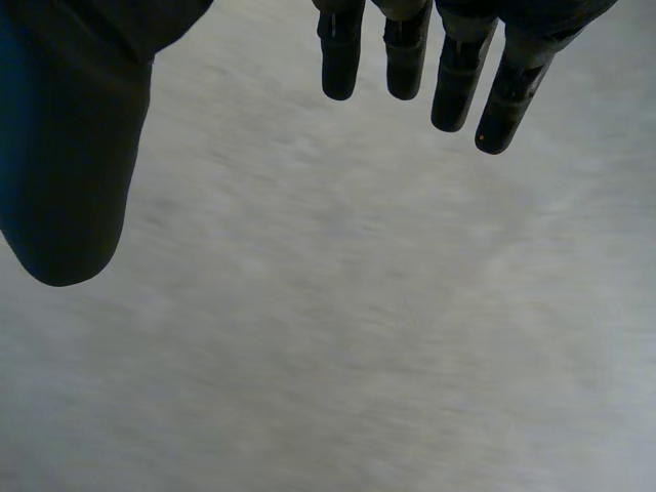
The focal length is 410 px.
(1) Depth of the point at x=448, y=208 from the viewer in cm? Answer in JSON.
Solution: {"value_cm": 77.4}
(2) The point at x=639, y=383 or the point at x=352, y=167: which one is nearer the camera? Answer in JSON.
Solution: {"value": "point at x=352, y=167"}
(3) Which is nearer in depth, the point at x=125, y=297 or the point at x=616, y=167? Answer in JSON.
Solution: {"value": "point at x=125, y=297"}
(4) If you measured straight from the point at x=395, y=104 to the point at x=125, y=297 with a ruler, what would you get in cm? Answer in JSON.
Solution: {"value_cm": 55.6}
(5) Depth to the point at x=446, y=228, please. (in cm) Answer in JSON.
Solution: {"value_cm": 77.4}
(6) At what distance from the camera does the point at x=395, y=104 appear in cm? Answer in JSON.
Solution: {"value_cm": 73.0}
